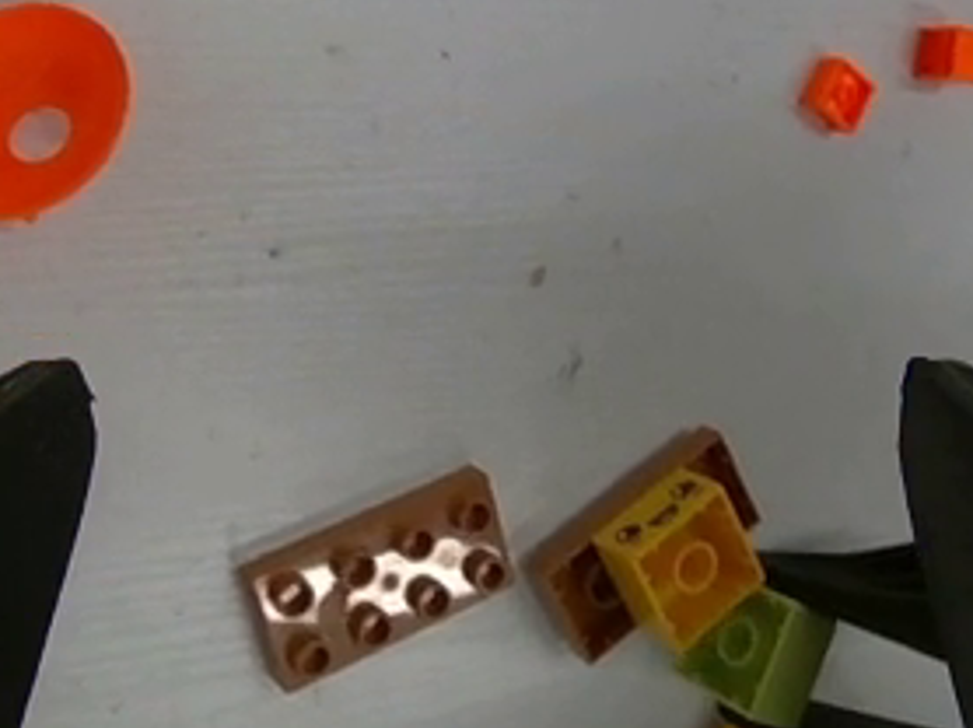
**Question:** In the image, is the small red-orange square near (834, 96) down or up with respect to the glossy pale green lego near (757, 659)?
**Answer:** up

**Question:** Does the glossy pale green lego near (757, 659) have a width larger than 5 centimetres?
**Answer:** no

